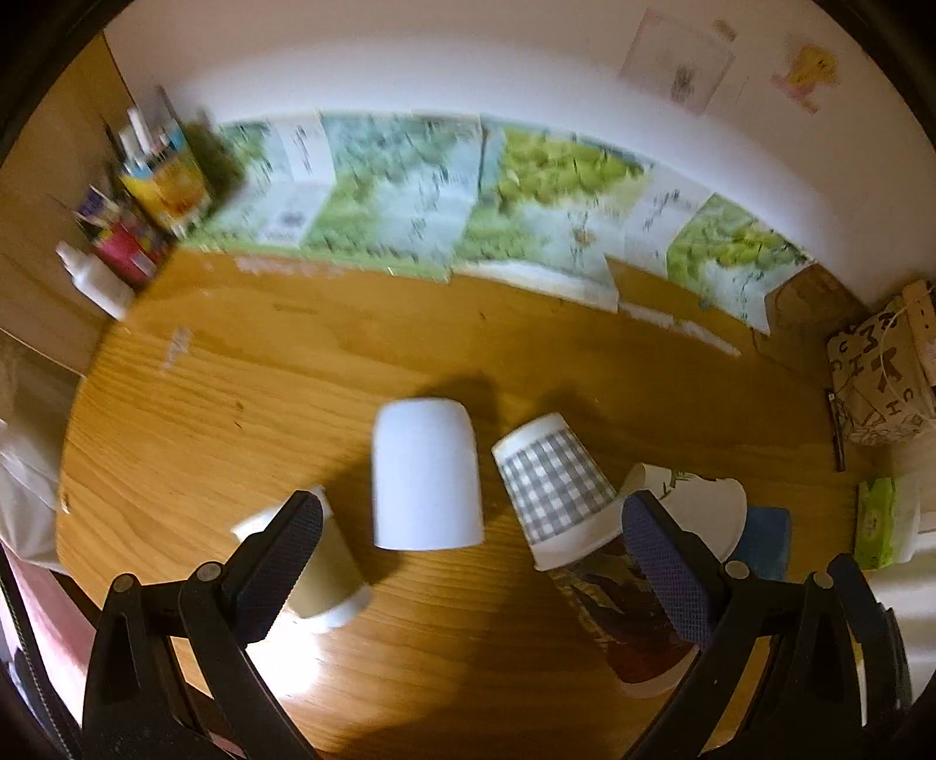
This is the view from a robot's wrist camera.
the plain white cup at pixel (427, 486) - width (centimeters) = 6.2
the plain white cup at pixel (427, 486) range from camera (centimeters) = 19.2
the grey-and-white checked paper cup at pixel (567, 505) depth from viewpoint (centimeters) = 18.8
